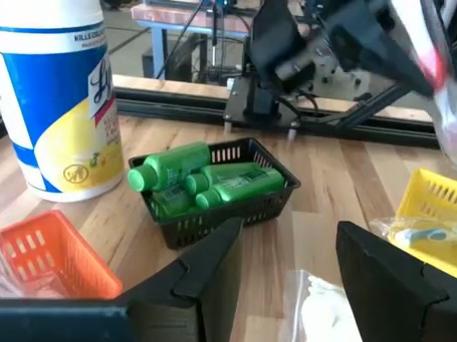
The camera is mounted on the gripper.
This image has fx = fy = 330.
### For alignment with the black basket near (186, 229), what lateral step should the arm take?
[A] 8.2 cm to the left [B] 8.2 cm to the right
A

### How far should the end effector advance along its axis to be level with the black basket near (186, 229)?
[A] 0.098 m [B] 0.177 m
B

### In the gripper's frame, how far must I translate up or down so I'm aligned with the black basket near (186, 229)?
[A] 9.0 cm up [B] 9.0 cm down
B

